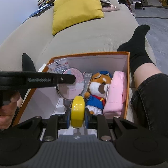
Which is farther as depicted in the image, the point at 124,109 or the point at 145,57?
the point at 145,57

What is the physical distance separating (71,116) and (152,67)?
21.9 centimetres

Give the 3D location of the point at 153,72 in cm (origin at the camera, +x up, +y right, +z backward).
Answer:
(2.7, 16.2, -18.3)

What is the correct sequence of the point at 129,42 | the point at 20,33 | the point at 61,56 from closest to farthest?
the point at 61,56
the point at 129,42
the point at 20,33

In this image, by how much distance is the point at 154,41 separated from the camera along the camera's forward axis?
769 millimetres

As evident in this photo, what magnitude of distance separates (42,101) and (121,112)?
0.20 m

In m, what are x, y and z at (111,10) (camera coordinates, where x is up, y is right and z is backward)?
(0.598, 0.233, -0.604)

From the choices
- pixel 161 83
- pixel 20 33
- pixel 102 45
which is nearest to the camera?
pixel 161 83

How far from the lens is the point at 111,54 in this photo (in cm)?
20.1

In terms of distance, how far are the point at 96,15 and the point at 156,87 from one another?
0.60 m

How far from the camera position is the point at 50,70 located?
27.6cm

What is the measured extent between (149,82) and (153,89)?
2.0 cm

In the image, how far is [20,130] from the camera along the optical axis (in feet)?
0.18

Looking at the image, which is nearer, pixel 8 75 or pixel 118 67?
pixel 8 75

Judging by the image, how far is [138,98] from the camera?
0.18 metres

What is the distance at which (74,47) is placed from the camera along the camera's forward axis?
45.3 centimetres

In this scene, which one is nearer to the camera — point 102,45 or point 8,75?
point 8,75

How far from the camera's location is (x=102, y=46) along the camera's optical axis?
1.250ft

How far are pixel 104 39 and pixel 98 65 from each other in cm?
22.7

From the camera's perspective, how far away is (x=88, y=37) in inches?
18.09

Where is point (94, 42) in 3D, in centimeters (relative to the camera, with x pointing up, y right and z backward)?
(19.1, 4.9, -41.5)

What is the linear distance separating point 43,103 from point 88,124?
20.3cm

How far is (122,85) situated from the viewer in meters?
0.18
